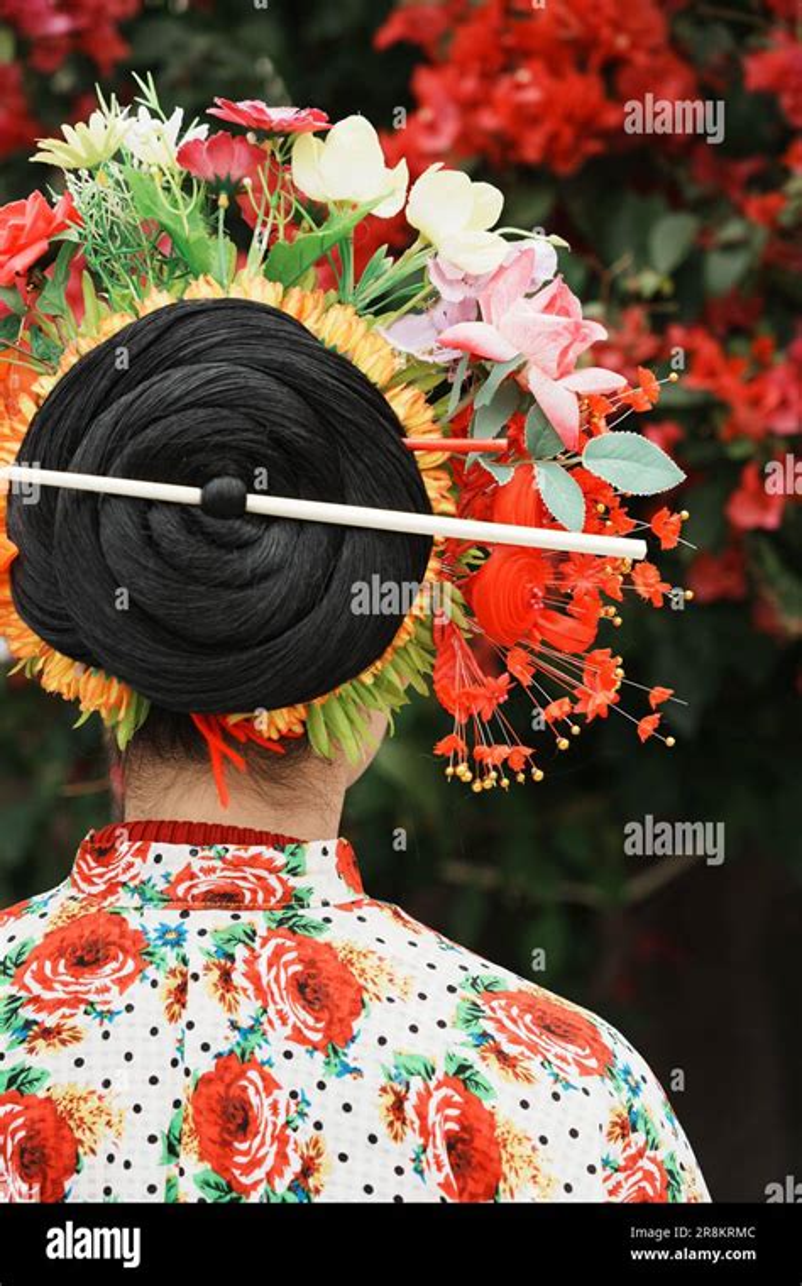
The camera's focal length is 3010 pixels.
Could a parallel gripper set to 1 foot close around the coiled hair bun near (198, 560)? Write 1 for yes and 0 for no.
1

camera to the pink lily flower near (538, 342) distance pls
5.1 feet.

